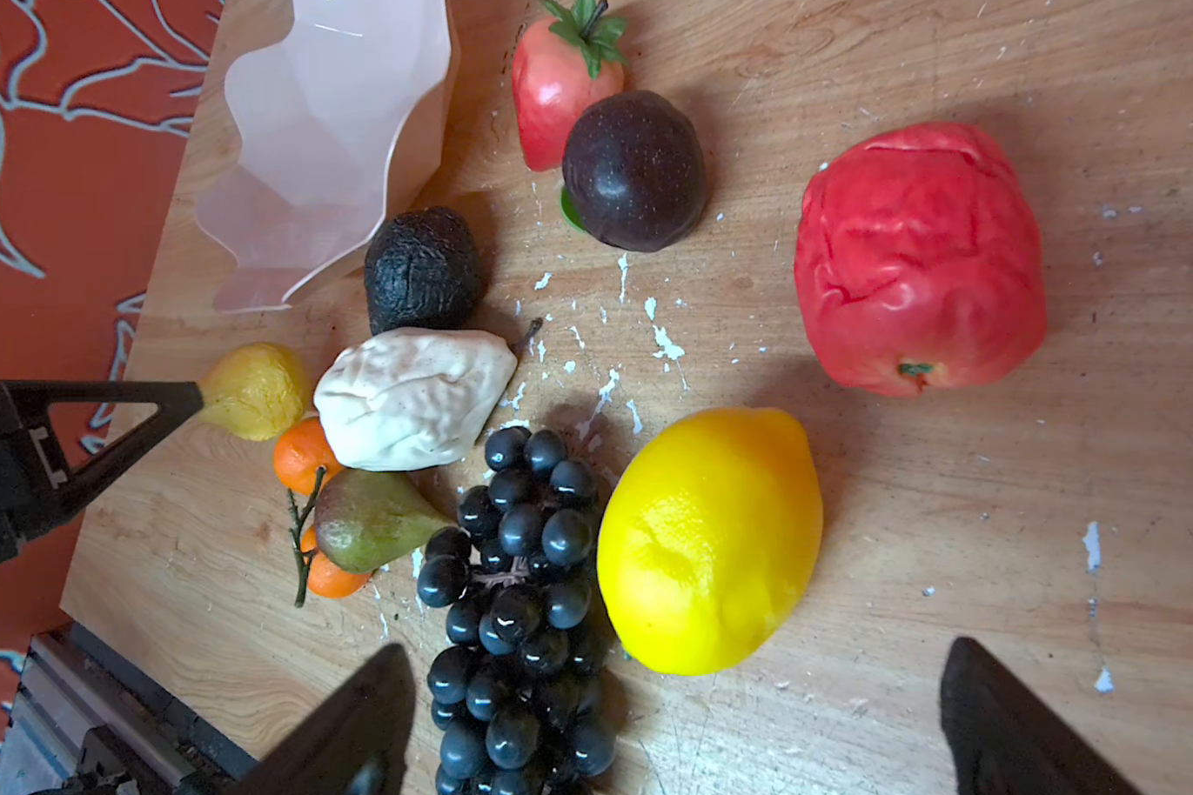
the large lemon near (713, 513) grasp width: 7.0cm
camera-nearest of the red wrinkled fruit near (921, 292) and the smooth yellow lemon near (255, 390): the red wrinkled fruit
